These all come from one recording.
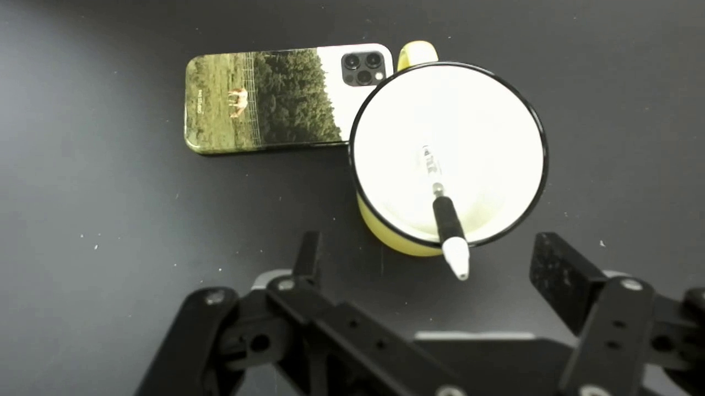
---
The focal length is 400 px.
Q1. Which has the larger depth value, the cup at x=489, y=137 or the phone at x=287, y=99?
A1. phone

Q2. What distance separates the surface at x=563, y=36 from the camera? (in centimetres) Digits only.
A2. 30.8

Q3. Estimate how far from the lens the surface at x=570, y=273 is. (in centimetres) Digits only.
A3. 13.5

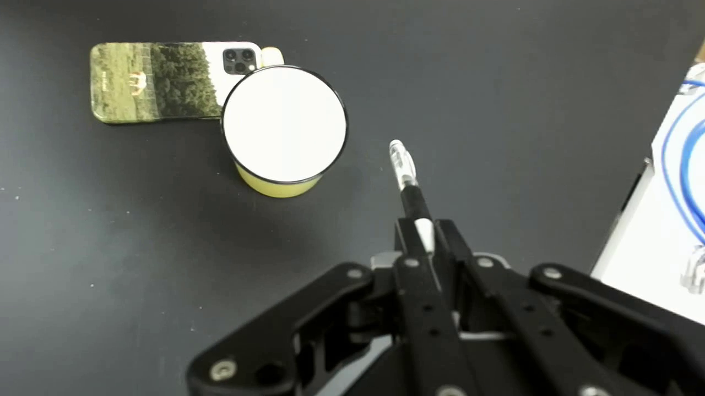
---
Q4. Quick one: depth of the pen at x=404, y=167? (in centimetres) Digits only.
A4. 20.6

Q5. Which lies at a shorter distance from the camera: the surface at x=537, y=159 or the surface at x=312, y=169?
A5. surface at x=312, y=169

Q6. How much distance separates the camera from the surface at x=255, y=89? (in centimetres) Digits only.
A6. 30.4

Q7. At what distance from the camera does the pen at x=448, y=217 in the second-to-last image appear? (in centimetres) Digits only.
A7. 18.2

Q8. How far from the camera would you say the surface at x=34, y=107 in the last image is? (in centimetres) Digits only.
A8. 34.8

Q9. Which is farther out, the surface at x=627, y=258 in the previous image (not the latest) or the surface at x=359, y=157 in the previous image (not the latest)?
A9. surface at x=627, y=258 in the previous image (not the latest)

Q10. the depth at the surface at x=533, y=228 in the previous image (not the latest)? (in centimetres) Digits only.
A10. 27.1

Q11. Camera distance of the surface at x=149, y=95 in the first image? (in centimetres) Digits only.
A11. 29.4

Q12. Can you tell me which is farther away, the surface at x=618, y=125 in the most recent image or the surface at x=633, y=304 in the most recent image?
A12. surface at x=618, y=125 in the most recent image

